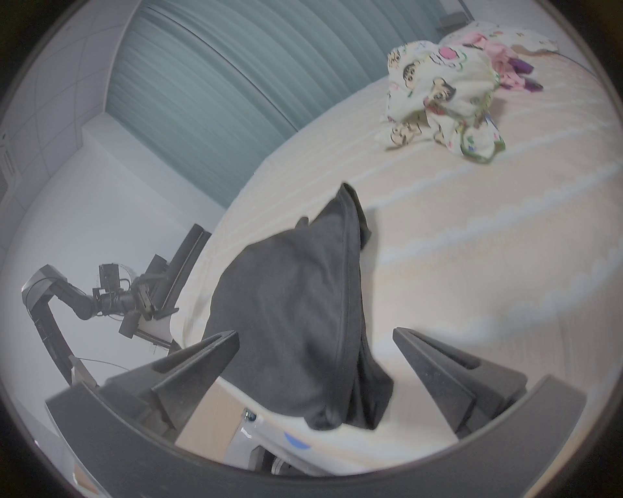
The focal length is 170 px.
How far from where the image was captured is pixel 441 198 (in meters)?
0.13

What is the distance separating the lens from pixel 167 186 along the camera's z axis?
175.4 centimetres

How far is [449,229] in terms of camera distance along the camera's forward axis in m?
0.11

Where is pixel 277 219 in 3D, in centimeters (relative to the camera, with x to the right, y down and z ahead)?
(-7.2, -6.5, 35.6)

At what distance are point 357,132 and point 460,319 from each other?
17.36 inches

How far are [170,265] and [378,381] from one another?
7.618 feet

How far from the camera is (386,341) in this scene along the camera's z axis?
10.4cm

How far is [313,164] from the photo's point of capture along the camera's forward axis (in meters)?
0.41

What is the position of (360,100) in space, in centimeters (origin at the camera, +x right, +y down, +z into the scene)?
(22.1, -66.8, 58.2)

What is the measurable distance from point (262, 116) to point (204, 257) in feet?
4.56

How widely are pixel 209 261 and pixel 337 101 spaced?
147.7 cm

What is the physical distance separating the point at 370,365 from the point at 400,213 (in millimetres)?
140

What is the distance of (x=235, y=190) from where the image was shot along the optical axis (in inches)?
81.51

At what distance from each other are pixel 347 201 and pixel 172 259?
229.5 centimetres

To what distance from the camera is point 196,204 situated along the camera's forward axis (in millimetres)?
2051

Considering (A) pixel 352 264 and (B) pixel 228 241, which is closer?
(A) pixel 352 264

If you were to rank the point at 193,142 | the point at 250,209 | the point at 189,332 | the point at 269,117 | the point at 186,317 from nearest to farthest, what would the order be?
the point at 189,332 < the point at 186,317 < the point at 250,209 < the point at 269,117 < the point at 193,142

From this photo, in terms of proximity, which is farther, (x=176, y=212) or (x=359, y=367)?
(x=176, y=212)

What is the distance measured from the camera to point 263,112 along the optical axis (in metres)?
1.23

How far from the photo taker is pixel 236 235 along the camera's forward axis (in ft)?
1.66

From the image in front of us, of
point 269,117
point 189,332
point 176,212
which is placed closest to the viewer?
point 189,332

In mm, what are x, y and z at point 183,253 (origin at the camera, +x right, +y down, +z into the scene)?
(-1596, 45, 1792)

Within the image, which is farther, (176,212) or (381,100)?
(176,212)
